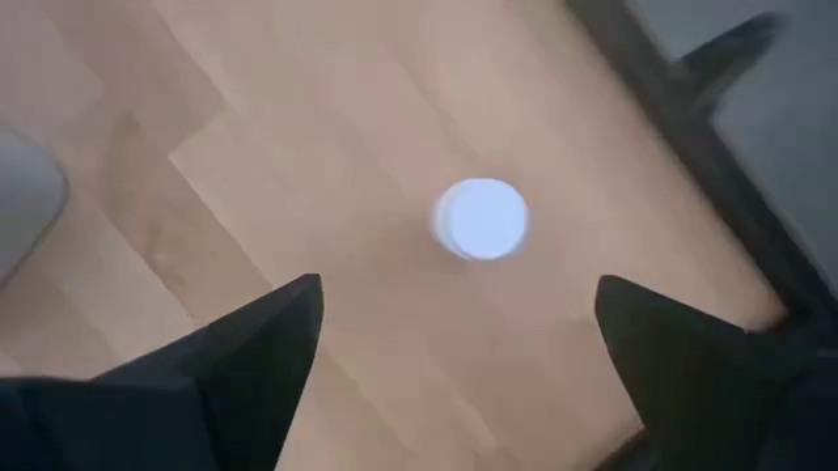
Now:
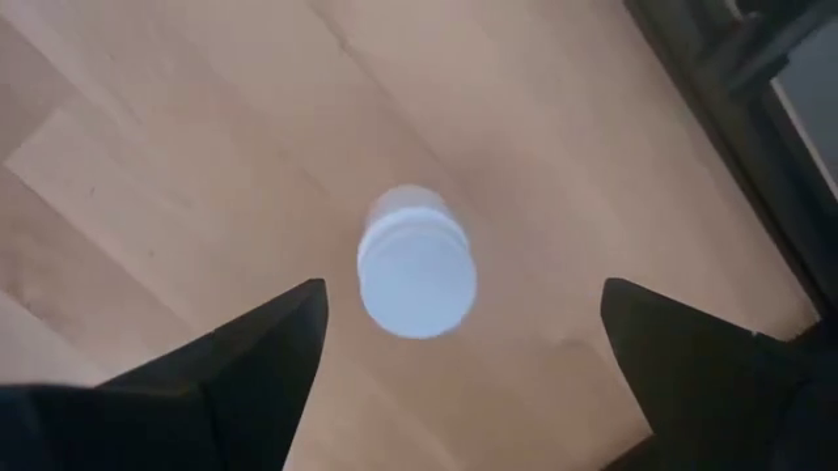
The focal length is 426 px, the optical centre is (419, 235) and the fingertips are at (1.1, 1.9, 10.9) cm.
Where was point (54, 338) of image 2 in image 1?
[168, 297]
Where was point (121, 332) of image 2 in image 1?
[221, 294]
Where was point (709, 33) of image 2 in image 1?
[667, 85]
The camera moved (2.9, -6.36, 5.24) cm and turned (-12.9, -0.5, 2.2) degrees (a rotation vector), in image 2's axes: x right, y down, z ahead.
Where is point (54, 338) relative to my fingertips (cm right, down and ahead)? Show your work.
In image 1: (168, 297)
Lens distortion: small
With the camera's turn undone = (168, 297) rotated by (12.9, 0.5, -2.2) degrees = (176, 210)
Shift in y = 210 − 338 = -128 px
Pixels from centre = 210 − 235 = -25 px
Depth = (focal length × move down − pixels from centre × move ahead) / shift = (426 × (-6.36) − (-25) × 5.24) / (-128) = (-2709.36 − (-131)) / (-128) = -2578.36 / (-128) = 20.1 cm
Right of the camera ≈ -17.5 cm
Down from the camera ≈ 5.0 cm
Offset = (right, down, depth) − fingertips = (-17.5, 5.0, 20.1) − (1.1, 1.9, 10.9) = (-18.6, 3.1, 9.2) cm
Between the fingers? no
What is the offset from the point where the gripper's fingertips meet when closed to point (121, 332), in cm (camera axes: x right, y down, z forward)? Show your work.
In image 1: (221, 294)
Lens distortion: small
With the camera's turn undone = (221, 294) rotated by (12.9, 0.5, -2.2) degrees = (228, 205)
Shift in y = 205 − 332 = -127 px
Pixels from centre = 205 − 235 = -30 px
Depth = (focal length × move down − pixels from centre × move ahead) / shift = (426 × (-6.36) − (-30) × 5.24) / (-127) = (-2709.36 − (-157.2)) / (-127) = -2552.16 / (-127) = 20.1 cm
Right of the camera ≈ -14.3 cm
Down from the camera ≈ 4.7 cm
Offset = (right, down, depth) − fingertips = (-14.3, 4.7, 20.1) − (1.1, 1.9, 10.9) = (-15.4, 2.8, 9.2) cm
Between the fingers? no
